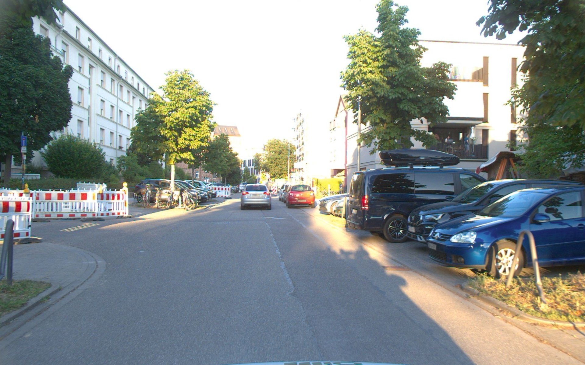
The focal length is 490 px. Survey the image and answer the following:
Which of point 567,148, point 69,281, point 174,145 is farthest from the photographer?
point 174,145

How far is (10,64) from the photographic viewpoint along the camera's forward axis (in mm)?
24086

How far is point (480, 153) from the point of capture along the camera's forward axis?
127 ft

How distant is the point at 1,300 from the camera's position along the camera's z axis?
5.93 meters

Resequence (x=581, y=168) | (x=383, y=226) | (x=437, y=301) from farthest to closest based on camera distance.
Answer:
(x=581, y=168) > (x=383, y=226) > (x=437, y=301)

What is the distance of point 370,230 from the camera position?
1306cm

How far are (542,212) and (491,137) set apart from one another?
35091 mm

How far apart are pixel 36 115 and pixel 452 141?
112 feet

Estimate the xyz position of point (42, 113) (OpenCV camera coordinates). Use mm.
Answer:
(-12961, -3211, 25066)

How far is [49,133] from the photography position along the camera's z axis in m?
26.5

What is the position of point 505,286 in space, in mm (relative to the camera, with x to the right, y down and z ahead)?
(3028, 1479, 7146)

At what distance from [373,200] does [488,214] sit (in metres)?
3.91

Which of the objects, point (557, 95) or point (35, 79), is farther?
point (35, 79)

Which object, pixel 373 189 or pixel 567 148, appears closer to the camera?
pixel 373 189

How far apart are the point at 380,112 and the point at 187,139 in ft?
43.0

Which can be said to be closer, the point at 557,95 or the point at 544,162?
the point at 557,95

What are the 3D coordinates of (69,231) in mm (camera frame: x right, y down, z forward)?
(-7067, 1555, 15258)

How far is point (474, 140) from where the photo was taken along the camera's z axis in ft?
132

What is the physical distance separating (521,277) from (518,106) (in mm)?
13142

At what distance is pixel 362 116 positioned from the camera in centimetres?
2055

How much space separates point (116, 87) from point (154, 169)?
34.4ft

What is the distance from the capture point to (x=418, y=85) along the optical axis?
1703 centimetres

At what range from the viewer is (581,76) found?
7249mm
